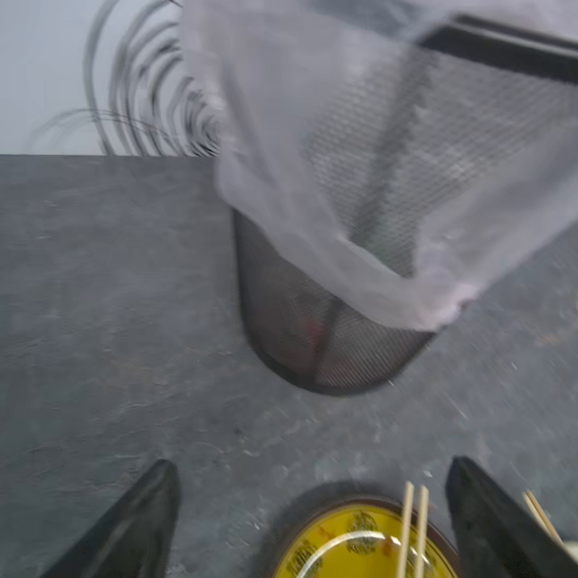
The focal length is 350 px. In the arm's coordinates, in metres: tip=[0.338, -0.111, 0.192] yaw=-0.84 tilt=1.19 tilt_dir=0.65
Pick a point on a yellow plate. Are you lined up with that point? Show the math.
Yellow plate: pixel (333, 549)
Where the gripper would land if it went straight down: (256, 542)
Error right in the image ≈ 0.050 m
Error up in the image ≈ -0.004 m
Image right, in the arm's axes = (cos(yaw), sin(yaw)) = (cos(-0.84), sin(-0.84)) = (0.667, -0.745)
Image up, in the arm's axes = (-sin(yaw), cos(yaw)) = (0.745, 0.667)
Move = error right × image right + error up × image up = 0.050 × (0.667, -0.745) + (-0.004) × (0.745, 0.667) = (0.030, -0.040) m
Target = tip + move = (0.338, -0.111) + (0.030, -0.040) = (0.368, -0.151) m
Length of the move = √(0.030² + (-0.040)²) = 0.050 m
Lined up (within 0.02 m)? 0.050 ≥ 0.02, so no
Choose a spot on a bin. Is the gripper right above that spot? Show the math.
Bin: pixel (328, 341)
Where the gripper would land if it went straight down: (256, 542)
Error right in the image ≈ 0.033 m
Error up in the image ≈ 0.097 m
Image right, in the arm's axes = (cos(yaw), sin(yaw)) = (cos(-0.84), sin(-0.84)) = (0.667, -0.745)
Image up, in the arm's axes = (-sin(yaw), cos(yaw)) = (0.745, 0.667)
Move = error right × image right + error up × image up = 0.033 × (0.667, -0.745) + 0.097 × (0.745, 0.667) = (0.094, 0.040) m
Target = tip + move = (0.338, -0.111) + (0.094, 0.040) = (0.432, -0.071) m
Length of the move = √(0.094² + 0.040²) = 0.102 m
Lined up (within 0.02 m)? 0.102 ≥ 0.02, so no
